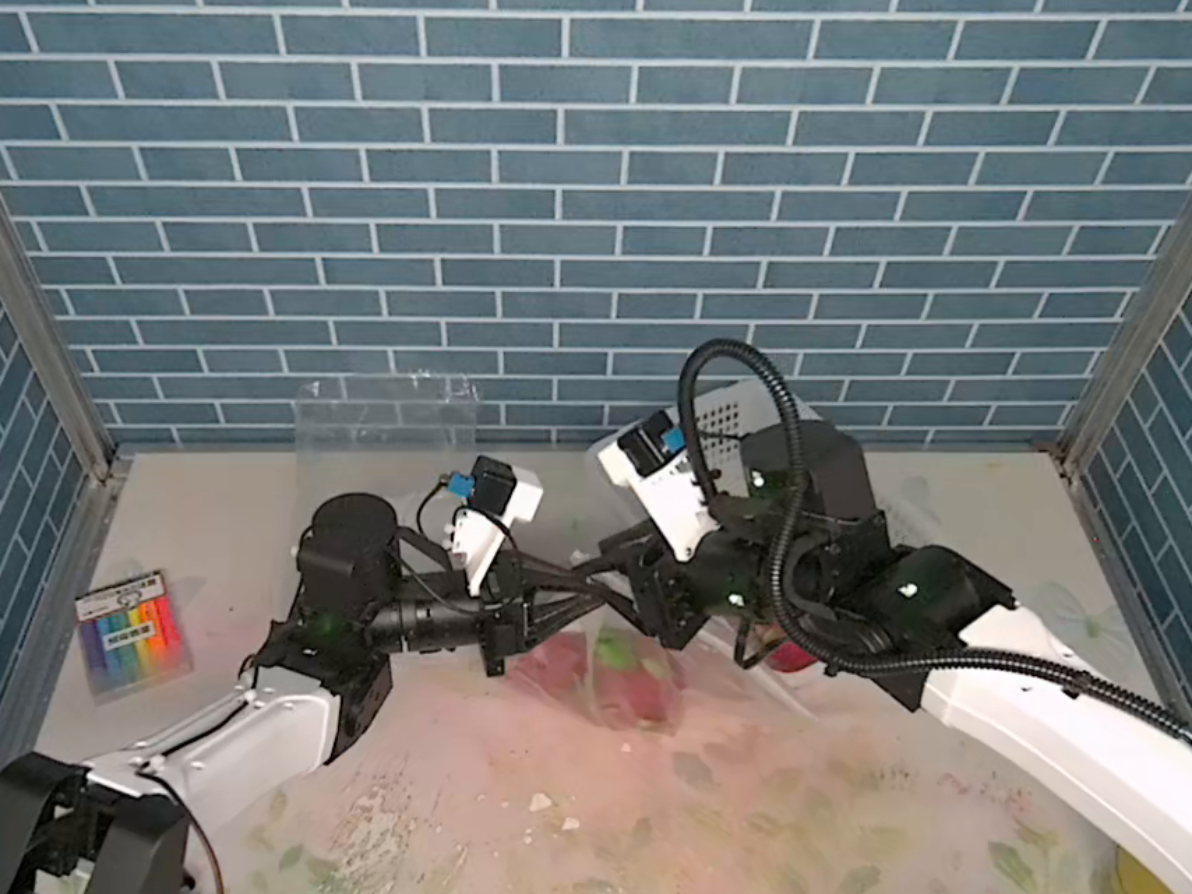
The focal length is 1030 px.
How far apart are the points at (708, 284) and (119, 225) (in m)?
0.605
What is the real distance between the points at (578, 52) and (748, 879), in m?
0.745
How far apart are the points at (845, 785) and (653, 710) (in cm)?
21.4
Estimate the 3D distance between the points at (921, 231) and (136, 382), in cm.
88.2
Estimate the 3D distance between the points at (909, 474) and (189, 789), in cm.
94.9
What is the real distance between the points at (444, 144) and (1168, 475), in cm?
83.6
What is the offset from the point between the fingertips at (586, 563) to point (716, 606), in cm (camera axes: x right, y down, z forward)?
8.1, 2.6, -9.3
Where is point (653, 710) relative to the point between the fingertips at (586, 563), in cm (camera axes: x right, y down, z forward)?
6.3, 12.9, 13.0
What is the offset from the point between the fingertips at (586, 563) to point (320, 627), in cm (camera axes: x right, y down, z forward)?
-18.3, 4.2, -6.2
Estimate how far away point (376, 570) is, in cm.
68.7
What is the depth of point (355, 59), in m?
0.912
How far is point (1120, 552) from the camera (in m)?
1.201
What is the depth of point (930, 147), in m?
0.972
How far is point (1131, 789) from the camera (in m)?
0.478
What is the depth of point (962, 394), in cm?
121.3
